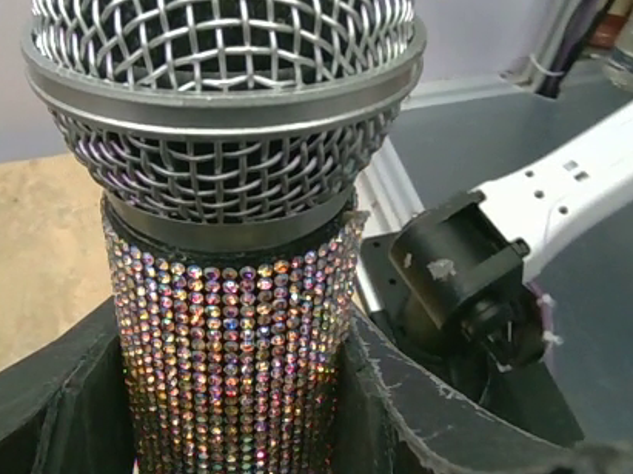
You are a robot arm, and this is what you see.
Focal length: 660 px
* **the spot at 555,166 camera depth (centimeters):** 45.5
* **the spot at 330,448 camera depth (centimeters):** 12.6
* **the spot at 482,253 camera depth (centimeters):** 44.4
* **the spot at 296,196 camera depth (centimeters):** 8.9
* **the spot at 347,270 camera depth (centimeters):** 10.7
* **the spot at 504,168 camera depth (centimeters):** 69.7
